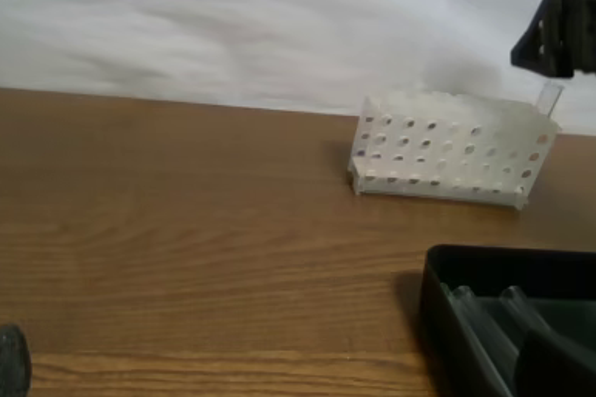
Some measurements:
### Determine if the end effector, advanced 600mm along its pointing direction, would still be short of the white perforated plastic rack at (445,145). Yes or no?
no

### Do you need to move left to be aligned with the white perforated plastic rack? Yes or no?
no

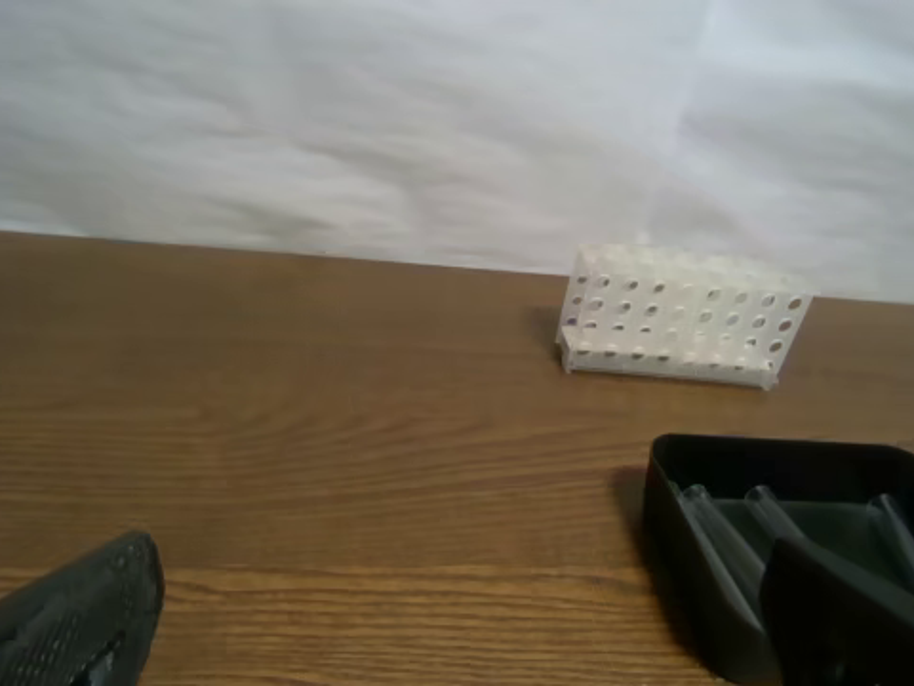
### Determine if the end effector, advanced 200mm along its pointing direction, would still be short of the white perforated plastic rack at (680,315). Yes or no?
yes

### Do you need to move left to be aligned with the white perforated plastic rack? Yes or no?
no

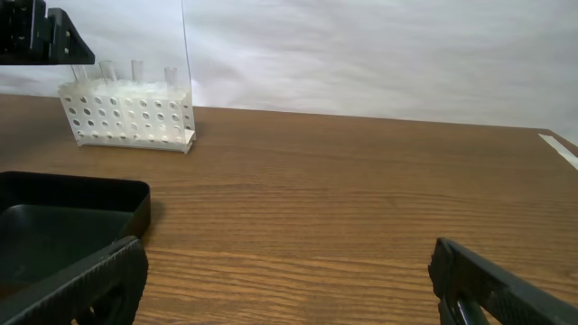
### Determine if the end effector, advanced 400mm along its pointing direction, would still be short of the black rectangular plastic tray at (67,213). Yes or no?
no

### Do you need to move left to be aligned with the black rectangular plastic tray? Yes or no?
yes

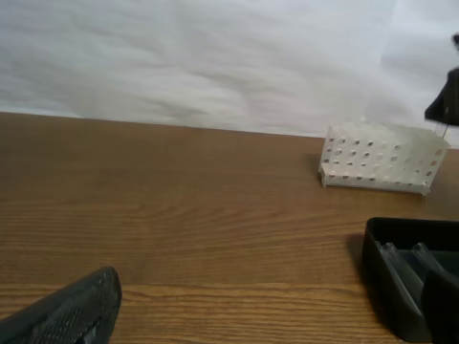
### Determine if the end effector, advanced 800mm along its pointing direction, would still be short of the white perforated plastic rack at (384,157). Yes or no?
no

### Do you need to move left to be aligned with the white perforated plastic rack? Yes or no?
no

